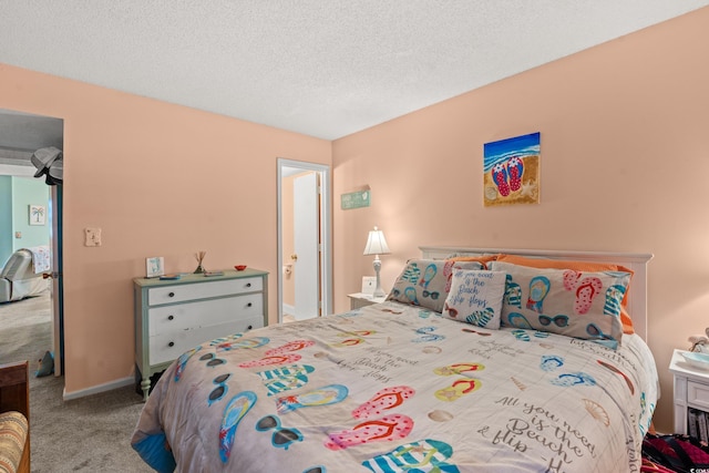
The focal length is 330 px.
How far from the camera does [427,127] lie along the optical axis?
3156 millimetres

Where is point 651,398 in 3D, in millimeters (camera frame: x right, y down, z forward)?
(1453, 790, 1590)

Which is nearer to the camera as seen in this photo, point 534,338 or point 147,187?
point 534,338

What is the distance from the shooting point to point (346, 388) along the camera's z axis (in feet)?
3.91

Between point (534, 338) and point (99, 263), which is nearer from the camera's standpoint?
point (534, 338)

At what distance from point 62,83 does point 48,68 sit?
0.14 metres

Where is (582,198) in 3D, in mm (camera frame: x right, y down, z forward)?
(1550, -256, 2215)

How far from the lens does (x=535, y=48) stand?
7.06 ft

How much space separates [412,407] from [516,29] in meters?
2.15

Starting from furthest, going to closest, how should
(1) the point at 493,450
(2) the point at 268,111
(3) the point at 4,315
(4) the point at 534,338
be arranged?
1. (3) the point at 4,315
2. (2) the point at 268,111
3. (4) the point at 534,338
4. (1) the point at 493,450

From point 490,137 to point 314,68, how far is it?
151 cm

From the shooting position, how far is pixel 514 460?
81cm

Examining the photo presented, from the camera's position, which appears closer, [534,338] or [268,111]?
[534,338]

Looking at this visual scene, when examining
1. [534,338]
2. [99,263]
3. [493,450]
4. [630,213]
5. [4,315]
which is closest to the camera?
[493,450]

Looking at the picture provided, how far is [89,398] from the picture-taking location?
8.30 ft

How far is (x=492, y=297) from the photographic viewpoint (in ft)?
6.43

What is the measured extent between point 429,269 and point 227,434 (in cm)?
180

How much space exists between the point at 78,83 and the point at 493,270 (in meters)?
3.41

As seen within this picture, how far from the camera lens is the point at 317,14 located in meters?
1.82

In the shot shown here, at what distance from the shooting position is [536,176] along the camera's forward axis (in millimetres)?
2422

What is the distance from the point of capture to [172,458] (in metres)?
1.56

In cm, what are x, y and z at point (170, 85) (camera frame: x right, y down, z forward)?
(-150, -123, 265)

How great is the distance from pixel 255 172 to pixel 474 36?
2435 mm
